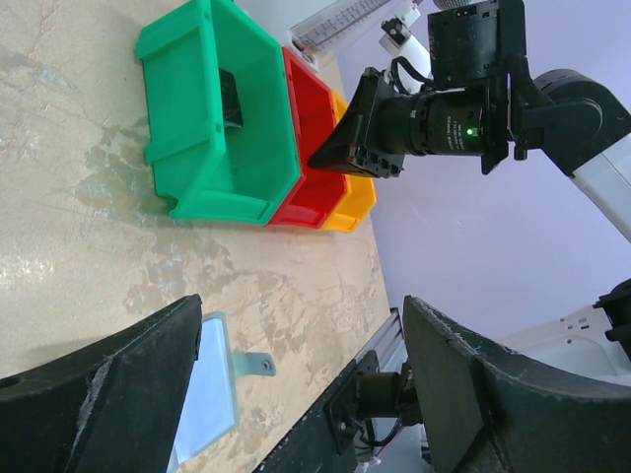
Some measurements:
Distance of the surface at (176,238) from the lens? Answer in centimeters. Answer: Roughly 32.6 cm.
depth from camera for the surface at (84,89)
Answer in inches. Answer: Roughly 10.7 in.
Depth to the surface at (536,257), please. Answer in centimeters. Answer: Roughly 71.5 cm.
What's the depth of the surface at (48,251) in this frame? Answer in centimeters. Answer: Roughly 23.2 cm.
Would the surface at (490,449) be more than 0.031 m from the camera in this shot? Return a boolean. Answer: True
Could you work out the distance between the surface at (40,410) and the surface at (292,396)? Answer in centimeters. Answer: Roughly 40.5 cm.
